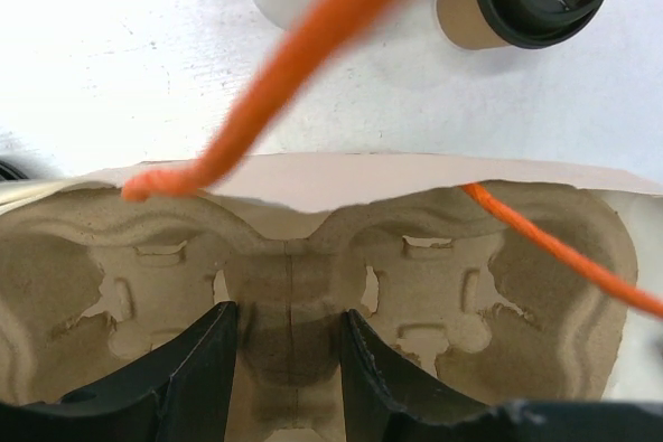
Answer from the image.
<question>How far does the hand need to go straight ahead to be even with the black lid at (x=532, y=19)? Answer in inches. Tell me briefly.</question>
<answer>Still 7.8 inches.</answer>
<question>How far am I from the brown cup carrier at (x=84, y=279), measured at the fingertips? Answer in inches. Tell me briefly.</question>
<answer>Looks like 3.1 inches.</answer>
<question>Looking at the image, is the black lid at (x=532, y=19) situated on the gripper's left or right? Tell me briefly.</question>
<answer>Right, judging by the image.</answer>
